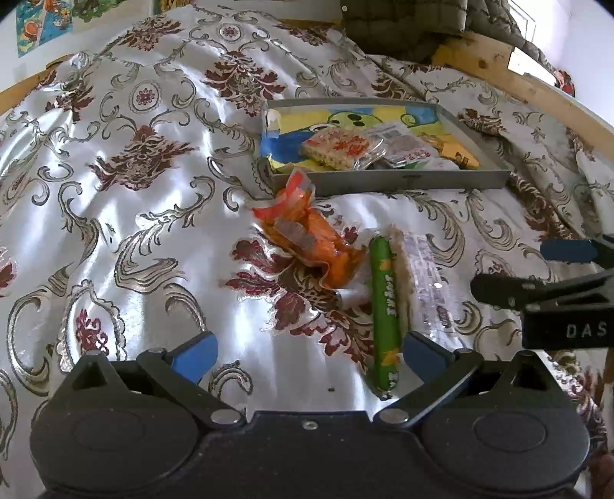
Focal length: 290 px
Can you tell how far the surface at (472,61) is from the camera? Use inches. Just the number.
19.3

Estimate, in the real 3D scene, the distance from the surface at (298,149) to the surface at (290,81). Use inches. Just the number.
9.9

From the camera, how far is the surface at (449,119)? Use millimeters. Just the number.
452

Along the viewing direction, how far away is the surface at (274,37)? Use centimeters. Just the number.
50.8

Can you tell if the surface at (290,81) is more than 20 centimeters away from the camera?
yes

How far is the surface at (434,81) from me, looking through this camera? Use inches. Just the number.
20.6

